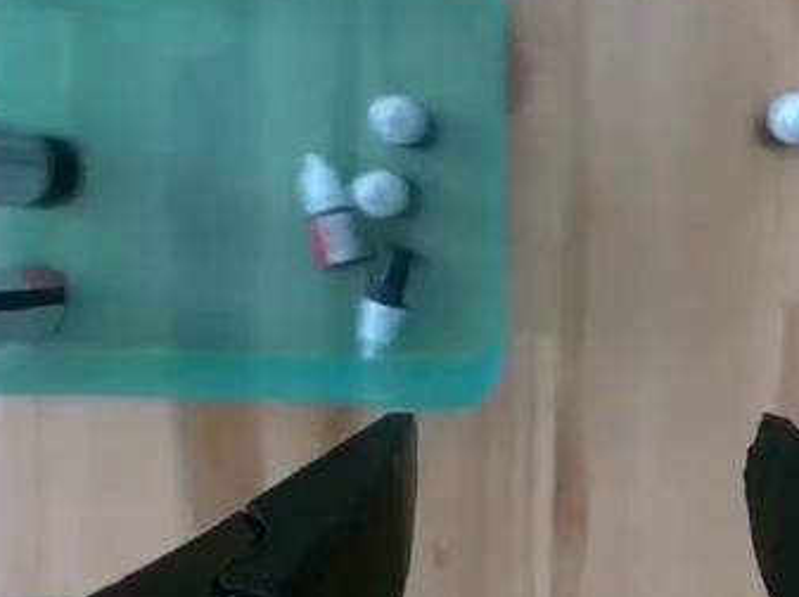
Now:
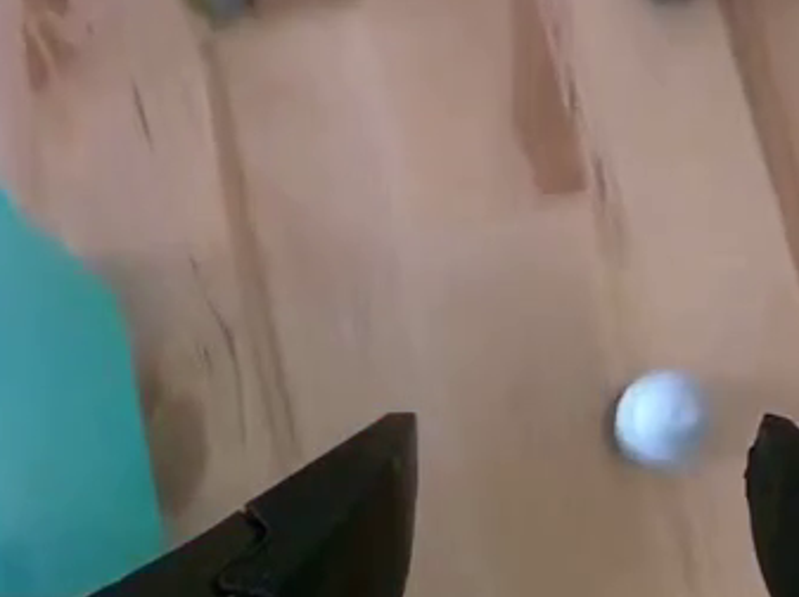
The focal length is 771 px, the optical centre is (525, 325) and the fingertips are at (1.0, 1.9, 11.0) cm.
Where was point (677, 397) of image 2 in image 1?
out of view
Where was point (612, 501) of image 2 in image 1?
[746, 168]
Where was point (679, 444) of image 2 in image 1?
[796, 136]
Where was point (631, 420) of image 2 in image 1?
[776, 114]
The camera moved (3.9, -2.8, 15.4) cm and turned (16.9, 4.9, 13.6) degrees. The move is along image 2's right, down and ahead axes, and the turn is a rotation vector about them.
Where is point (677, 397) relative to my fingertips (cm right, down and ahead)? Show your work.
In image 1: out of view, so can't triangulate
Estimated depth ≈ 14.6 cm
Right of the camera = (x - centre x) × depth / focal length = (677 - 525) × 14.6 / 771 = 2.9 cm
Down from the camera = (y - centre y) × depth / focal length = (397 - 325) × 14.6 / 771 = 1.4 cm
From the fingertips = (right, down, depth) - fingertips = (2.9, 1.4, 14.6) - (1.0, 1.9, 11.0) = (1.9, -0.5, 3.6) cm
If I closed now, would that point be between the fingertips? no
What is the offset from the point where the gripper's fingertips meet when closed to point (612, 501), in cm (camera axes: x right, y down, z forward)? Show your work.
In image 1: (746, 168)
Lens distortion: small
Corrected for the turn = (746, 168) rotated by (-16.9, -4.9, -13.6) degrees = (657, 359)
Shift in y = 359 - 501 = -142 px
Pixels from centre = 359 - 325 = 34 px
Depth = (focal length × move down - pixels from centre × move ahead) / shift = (771 × (-2.8) - 34 × 15.4) / (-142) = (-2158.8 - 523.6) / (-142) = -2682.4 / (-142) = 18.9 cm
Right of the camera = (x - centre x) × depth / focal length = (612 - 525) × 18.9 / 771 = 2.1 cm
Down from the camera = (y - centre y) × depth / focal length = (501 - 325) × 18.9 / 771 = 4.3 cm
From the fingertips = (right, down, depth) - fingertips = (2.1, 4.3, 18.9) - (1.0, 1.9, 11.0) = (1.1, 2.4, 7.9) cm
If I closed now, would that point be between the fingertips? no
